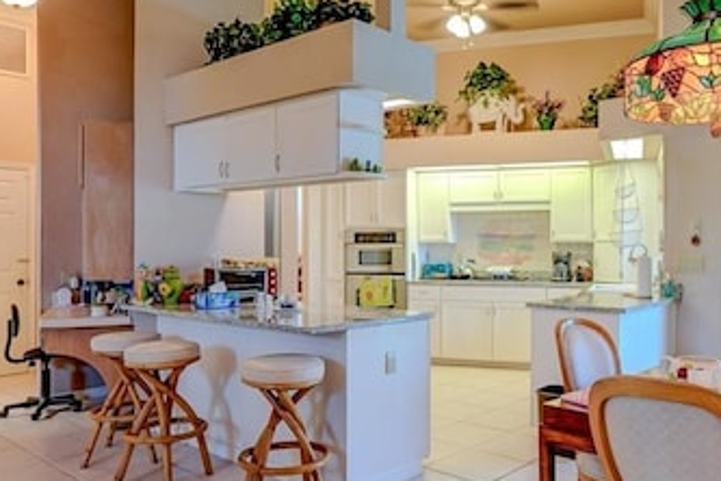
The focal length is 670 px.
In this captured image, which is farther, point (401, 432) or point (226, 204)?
point (226, 204)

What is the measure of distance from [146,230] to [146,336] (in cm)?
81

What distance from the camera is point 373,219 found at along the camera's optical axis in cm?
731

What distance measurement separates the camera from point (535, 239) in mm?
7246

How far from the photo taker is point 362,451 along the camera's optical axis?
351cm

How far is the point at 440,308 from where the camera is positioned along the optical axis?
6.94 metres

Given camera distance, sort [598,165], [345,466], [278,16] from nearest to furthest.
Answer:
[345,466] → [278,16] → [598,165]

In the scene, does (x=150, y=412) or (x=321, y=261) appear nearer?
(x=150, y=412)

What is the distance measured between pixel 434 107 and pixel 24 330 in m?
4.70

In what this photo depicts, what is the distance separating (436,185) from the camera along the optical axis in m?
7.34

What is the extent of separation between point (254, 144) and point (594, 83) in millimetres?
4067

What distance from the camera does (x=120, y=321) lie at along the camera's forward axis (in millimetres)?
5229

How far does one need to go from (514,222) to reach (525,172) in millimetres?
671

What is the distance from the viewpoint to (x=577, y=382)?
2.80 m

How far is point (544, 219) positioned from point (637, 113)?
4538 mm

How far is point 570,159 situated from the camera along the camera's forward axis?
639 cm

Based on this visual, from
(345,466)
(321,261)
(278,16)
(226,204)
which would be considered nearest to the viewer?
(345,466)

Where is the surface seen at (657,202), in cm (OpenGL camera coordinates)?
(293, 37, -618)

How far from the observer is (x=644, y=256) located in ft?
14.8

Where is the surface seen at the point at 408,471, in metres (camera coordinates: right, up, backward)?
(0.28, -1.28, -3.72)

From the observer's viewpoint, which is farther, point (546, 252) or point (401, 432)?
point (546, 252)

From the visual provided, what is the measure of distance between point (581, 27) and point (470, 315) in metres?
3.25

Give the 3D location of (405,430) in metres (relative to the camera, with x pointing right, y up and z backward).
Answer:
(0.27, -1.06, -3.73)
